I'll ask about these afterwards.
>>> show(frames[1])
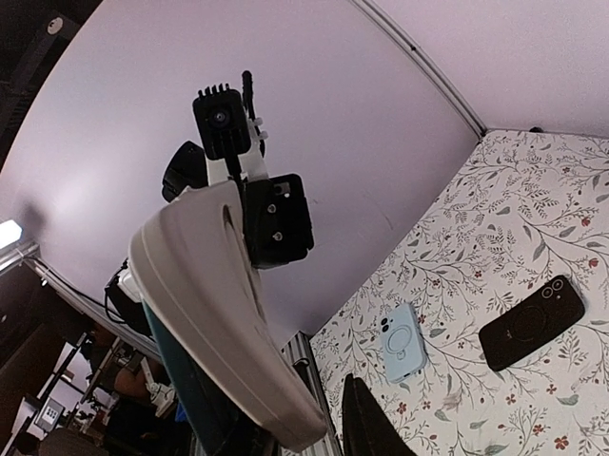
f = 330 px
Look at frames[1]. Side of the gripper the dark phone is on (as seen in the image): right
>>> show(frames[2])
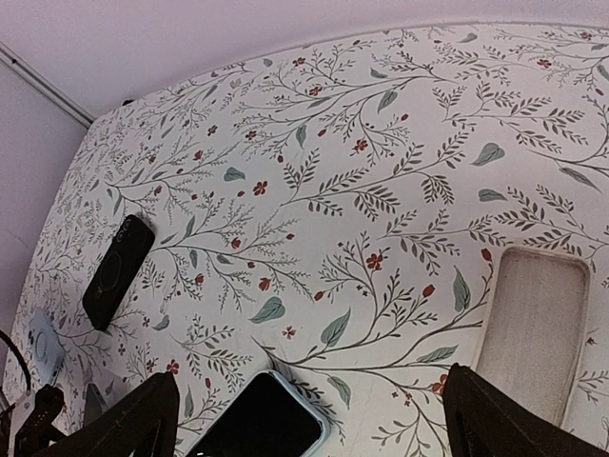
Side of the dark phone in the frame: left.
